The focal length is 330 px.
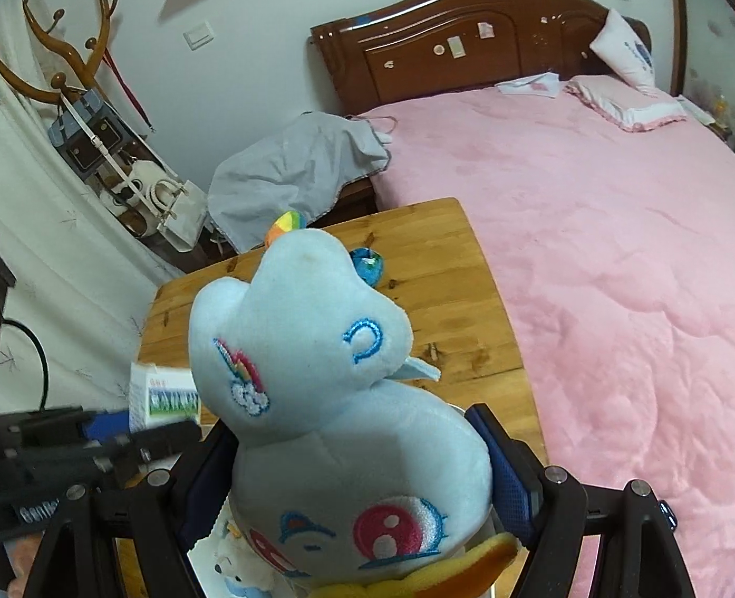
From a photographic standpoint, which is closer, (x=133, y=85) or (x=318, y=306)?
(x=318, y=306)

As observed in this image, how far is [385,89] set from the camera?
98.8 centimetres

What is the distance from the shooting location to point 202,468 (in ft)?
0.232

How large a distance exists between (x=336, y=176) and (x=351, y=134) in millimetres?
128

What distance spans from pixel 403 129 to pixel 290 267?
0.981 metres

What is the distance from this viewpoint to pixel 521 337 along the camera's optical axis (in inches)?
19.17

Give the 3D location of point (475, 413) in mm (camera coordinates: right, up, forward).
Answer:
(36, -37, 98)

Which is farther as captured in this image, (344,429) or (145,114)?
(145,114)

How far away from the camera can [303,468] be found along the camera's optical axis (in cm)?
7.5

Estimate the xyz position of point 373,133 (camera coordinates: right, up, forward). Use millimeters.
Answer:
(18, 480, 857)

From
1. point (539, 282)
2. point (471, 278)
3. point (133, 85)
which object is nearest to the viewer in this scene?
point (471, 278)

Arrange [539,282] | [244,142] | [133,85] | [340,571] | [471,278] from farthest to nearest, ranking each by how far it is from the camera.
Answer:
1. [244,142]
2. [133,85]
3. [539,282]
4. [471,278]
5. [340,571]

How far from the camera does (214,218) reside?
831 mm

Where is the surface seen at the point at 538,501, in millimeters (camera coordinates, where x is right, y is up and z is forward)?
(43, -49, 61)

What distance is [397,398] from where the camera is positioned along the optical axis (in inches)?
3.23

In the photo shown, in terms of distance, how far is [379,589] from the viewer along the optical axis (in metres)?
0.061

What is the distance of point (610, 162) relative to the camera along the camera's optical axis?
26.02 inches

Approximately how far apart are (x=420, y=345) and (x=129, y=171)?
947 mm

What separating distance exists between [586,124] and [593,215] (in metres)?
0.501

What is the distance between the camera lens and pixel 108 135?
590 mm

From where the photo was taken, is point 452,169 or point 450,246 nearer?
point 450,246

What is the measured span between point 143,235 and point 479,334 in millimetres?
1031

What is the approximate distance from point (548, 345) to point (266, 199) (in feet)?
2.586
